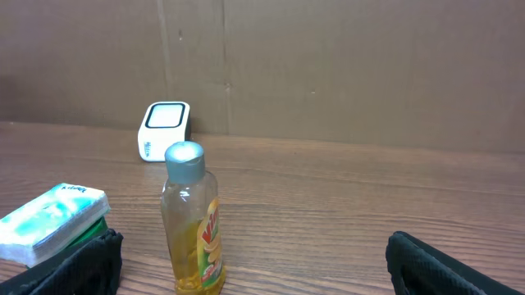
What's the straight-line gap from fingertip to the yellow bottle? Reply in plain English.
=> About 13.4 centimeters.
